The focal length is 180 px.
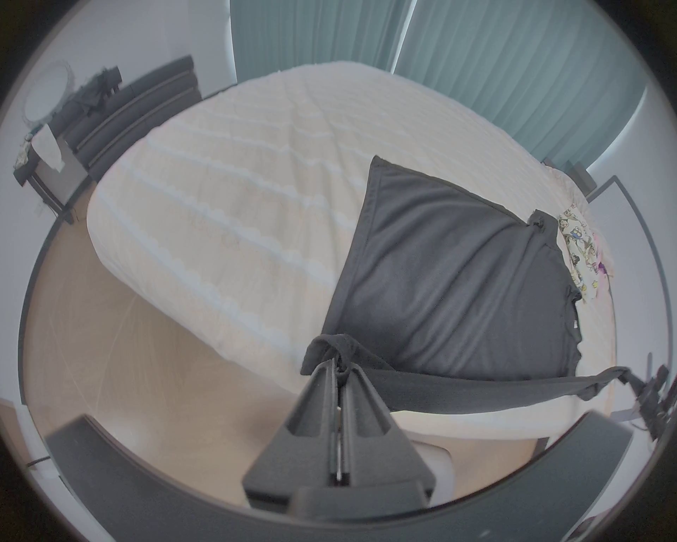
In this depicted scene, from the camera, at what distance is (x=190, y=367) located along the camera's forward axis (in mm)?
456

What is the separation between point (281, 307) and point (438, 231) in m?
0.217

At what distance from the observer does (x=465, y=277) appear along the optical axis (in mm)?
201

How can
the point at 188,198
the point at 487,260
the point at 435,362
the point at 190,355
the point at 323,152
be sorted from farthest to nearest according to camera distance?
1. the point at 190,355
2. the point at 323,152
3. the point at 487,260
4. the point at 188,198
5. the point at 435,362

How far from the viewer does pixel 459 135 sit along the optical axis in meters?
0.423

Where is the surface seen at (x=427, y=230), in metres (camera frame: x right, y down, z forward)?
(0.118, -0.054, 0.225)

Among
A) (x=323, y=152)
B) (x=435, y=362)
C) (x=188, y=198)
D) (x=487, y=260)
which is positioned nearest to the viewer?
(x=435, y=362)

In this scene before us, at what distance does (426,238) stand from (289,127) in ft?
1.014

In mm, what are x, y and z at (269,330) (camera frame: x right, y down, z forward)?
(-64, 55, 160)

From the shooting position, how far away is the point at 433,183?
0.265 m

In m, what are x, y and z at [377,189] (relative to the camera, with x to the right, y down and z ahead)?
(0.055, -0.113, 0.238)

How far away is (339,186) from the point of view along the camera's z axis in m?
0.235

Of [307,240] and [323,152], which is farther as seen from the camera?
[323,152]

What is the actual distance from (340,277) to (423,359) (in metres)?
0.117

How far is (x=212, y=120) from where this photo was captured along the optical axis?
0.279m

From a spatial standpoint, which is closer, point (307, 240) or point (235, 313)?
point (235, 313)

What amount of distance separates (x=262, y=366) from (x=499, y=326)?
0.279 meters

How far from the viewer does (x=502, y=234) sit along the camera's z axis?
25.7cm

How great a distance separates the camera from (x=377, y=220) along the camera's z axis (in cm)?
21.7

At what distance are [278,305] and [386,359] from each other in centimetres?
11.4

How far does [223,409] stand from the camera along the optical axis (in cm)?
43.1

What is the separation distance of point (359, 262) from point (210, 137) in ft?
1.212
